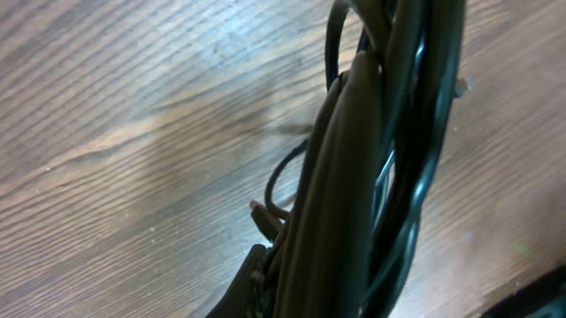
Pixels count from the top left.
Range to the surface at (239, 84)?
Approx. 22.5 cm

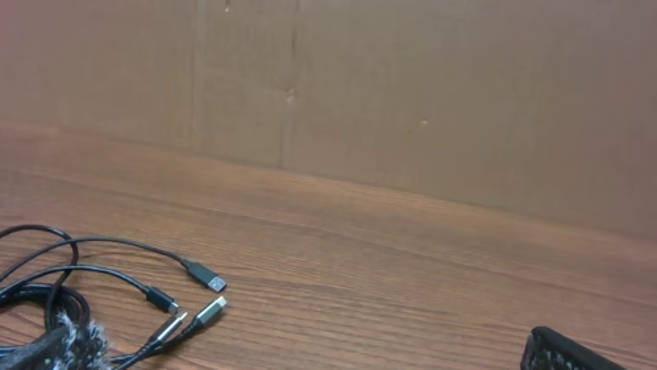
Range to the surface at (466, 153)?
Approx. 59.8 cm

